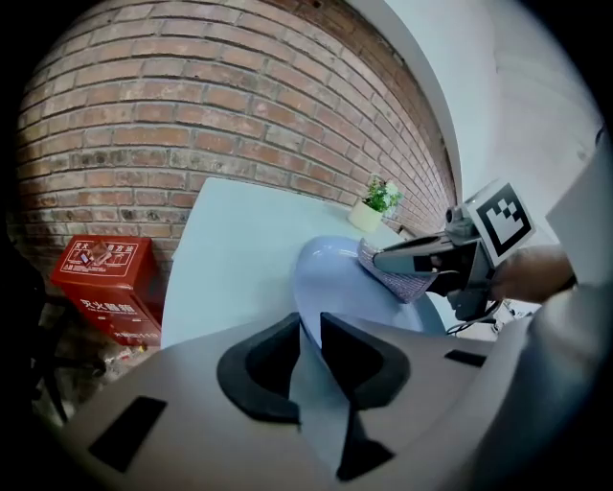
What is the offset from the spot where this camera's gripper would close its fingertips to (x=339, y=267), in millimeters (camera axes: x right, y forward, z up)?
(42, 108, 19)

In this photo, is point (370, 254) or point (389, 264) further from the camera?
point (370, 254)

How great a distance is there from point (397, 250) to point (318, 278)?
110 mm

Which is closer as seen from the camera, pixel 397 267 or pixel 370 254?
pixel 397 267

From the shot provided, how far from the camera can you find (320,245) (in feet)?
0.713

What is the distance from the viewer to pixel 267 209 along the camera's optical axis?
31.0 centimetres

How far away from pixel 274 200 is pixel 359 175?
0.420 meters

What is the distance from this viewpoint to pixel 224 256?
0.528 ft

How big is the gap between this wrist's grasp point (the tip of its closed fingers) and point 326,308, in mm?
50

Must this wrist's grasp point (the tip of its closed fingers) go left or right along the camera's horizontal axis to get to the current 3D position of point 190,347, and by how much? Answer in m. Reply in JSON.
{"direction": "left", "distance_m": 0.095}

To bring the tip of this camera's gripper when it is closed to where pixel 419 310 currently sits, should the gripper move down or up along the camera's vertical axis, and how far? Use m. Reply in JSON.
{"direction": "down", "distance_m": 0.058}

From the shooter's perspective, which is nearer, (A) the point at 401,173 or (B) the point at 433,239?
(B) the point at 433,239

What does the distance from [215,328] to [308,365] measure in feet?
0.280

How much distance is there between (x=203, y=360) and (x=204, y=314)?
0.127 feet

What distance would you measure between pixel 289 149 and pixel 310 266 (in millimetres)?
383

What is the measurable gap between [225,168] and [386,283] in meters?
0.466

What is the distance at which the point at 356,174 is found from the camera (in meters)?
0.561

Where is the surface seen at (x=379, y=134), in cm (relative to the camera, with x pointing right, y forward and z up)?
(30.0, 47.4, 45.3)

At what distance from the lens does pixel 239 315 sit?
4.58 inches

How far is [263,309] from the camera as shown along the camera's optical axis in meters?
0.131

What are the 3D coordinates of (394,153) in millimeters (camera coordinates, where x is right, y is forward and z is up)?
(421, 568, 438)

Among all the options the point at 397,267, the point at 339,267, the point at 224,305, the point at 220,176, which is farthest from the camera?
the point at 220,176

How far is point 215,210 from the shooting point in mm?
229

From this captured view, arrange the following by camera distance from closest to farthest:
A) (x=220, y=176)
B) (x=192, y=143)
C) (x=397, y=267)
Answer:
(x=397, y=267) → (x=192, y=143) → (x=220, y=176)

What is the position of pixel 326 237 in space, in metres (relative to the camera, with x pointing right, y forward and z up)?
(0.030, 0.226, 0.011)

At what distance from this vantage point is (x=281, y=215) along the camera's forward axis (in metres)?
0.310

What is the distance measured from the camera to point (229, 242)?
0.184 meters
